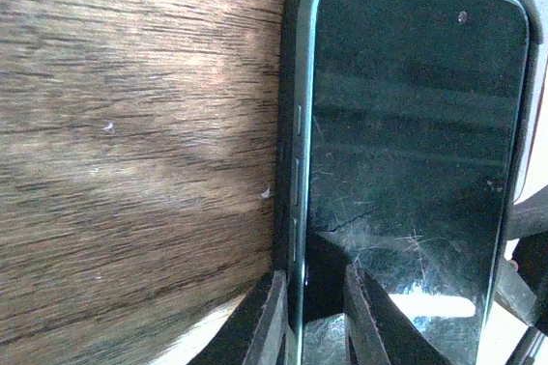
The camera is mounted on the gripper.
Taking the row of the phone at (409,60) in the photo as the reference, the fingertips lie below it.
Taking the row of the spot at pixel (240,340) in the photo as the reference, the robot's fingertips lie above it.
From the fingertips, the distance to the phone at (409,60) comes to 6 centimeters.
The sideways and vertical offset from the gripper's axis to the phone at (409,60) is 2 centimeters to the right and 5 centimeters up.
